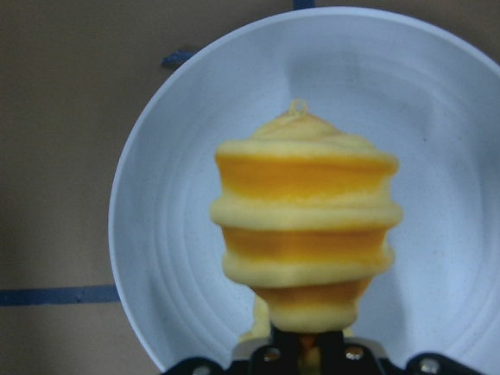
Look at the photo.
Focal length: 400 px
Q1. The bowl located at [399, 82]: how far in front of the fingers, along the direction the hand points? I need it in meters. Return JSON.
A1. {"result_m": 0.028}

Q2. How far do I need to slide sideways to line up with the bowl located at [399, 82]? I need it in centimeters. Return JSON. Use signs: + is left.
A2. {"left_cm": -4.5}

